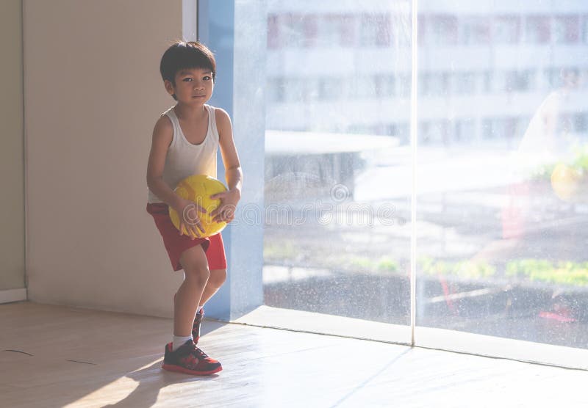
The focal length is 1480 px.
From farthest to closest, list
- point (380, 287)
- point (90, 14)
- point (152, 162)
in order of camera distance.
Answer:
point (90, 14), point (380, 287), point (152, 162)

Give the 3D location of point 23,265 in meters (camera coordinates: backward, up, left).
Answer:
(-7.26, -0.30, 1.32)

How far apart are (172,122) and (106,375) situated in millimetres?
867

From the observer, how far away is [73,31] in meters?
6.91

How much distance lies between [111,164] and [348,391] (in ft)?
8.99

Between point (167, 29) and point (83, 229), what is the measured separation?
114cm

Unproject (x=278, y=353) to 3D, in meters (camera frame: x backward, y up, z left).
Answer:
(-5.21, -0.53, 0.05)

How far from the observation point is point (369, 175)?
578cm

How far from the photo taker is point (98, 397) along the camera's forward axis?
415cm

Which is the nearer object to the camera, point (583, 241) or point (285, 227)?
point (583, 241)

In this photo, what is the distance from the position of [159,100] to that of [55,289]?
121 centimetres

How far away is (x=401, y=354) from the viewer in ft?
17.2

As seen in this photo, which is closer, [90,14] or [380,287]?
[380,287]

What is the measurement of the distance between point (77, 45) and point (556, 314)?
284cm

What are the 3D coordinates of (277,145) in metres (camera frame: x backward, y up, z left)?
(-6.18, 0.24, 0.07)

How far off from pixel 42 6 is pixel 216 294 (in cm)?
174

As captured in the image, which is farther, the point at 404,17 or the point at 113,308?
the point at 113,308

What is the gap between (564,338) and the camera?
5093 millimetres

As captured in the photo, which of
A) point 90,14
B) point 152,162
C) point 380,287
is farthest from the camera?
point 90,14

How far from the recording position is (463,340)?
5.42 meters

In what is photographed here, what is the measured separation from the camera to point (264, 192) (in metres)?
6.26

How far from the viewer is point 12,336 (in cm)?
566

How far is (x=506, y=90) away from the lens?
5298 mm
